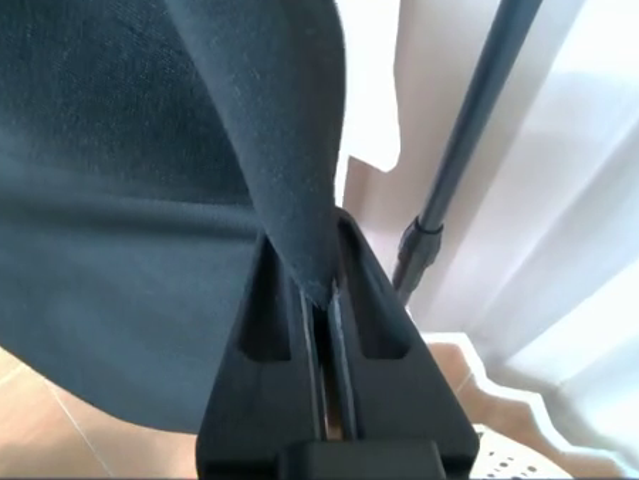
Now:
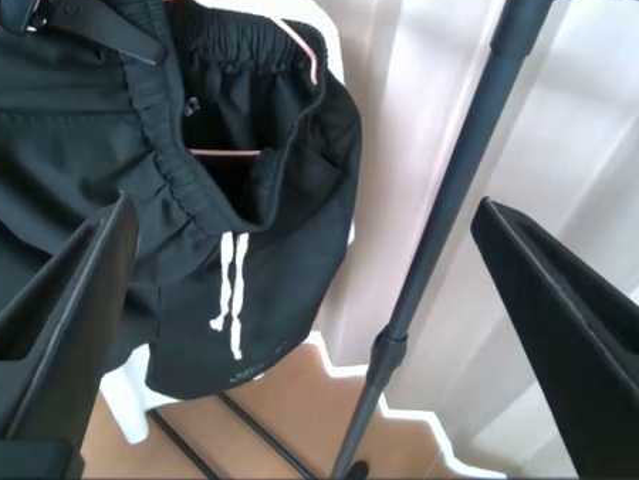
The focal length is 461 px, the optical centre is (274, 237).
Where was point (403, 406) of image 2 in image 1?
[433, 329]
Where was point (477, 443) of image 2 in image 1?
[512, 364]
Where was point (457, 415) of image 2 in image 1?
[492, 336]
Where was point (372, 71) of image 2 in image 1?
out of view
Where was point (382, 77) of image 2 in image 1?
out of view
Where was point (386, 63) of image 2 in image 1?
out of view
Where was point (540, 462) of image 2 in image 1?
[578, 385]
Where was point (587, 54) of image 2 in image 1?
out of view
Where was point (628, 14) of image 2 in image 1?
out of view
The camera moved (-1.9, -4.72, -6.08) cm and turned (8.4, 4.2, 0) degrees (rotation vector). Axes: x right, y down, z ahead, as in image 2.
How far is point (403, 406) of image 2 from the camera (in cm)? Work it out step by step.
Match in image 1: (433, 329)
Lens distortion: small
Corrected for the turn = (433, 329) rotated by (-8.4, -4.2, 0) degrees = (402, 399)
Shift in y = 399 - 406 = -7 px, too small to triangulate
Depth ≈ 122.9 cm
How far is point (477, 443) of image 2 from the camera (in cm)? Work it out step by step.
Match in image 1: (512, 364)
Lens distortion: small
Corrected for the turn = (512, 364) rotated by (-8.4, -4.2, 0) degrees = (482, 434)
Shift in y = 434 - 443 = -9 px, too small to triangulate
Depth ≈ 109.6 cm
